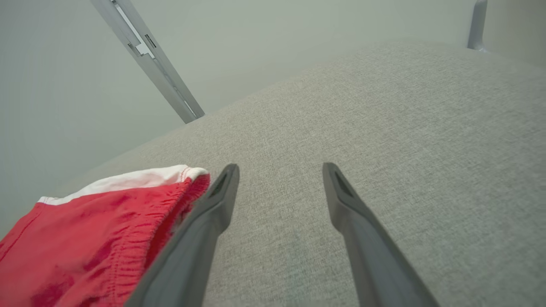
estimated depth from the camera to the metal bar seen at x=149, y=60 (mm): 558
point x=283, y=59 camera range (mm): 625
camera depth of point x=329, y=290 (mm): 116
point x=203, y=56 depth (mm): 583
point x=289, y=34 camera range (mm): 589
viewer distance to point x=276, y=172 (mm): 190
